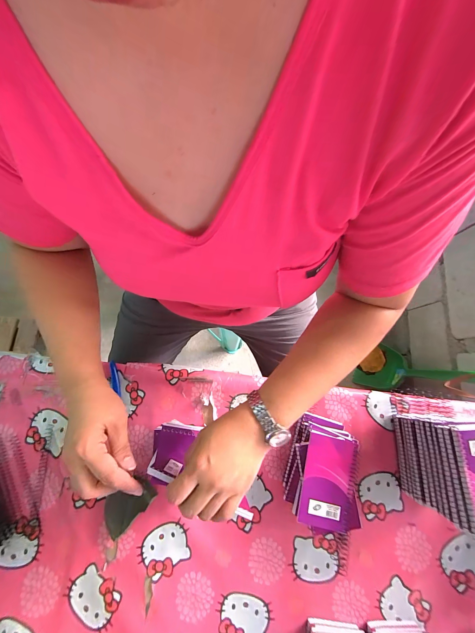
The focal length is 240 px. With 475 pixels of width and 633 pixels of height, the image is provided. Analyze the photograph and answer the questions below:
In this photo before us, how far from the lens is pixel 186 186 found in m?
0.19

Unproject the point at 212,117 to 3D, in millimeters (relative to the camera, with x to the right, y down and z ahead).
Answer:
(-17, -132, 157)

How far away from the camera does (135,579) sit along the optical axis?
0.39 m

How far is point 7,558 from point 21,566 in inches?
1.05

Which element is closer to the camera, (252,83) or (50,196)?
(252,83)

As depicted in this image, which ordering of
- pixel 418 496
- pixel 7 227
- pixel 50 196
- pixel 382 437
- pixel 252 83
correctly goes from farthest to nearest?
pixel 382 437
pixel 418 496
pixel 7 227
pixel 50 196
pixel 252 83

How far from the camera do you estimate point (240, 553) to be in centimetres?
40.6

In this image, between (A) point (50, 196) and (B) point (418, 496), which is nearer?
(A) point (50, 196)

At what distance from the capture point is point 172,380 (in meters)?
0.46

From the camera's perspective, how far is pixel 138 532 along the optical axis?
408 mm

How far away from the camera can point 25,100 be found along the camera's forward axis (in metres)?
0.14

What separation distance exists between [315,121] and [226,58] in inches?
2.43

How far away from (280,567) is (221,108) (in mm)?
620

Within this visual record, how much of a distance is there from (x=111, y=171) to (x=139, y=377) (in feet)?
1.24

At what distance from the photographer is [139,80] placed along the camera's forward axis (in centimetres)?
14.2

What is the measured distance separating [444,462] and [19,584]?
0.70 metres

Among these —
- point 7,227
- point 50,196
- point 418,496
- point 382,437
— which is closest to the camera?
point 50,196

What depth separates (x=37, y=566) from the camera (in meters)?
0.40

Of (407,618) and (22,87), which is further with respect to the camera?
(407,618)

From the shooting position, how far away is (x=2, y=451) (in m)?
0.42

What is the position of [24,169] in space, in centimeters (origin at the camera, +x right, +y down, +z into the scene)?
(-15.6, -10.8, 17.3)

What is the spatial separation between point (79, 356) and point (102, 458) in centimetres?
12.7

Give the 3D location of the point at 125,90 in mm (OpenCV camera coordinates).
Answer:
(-69, -140, 146)
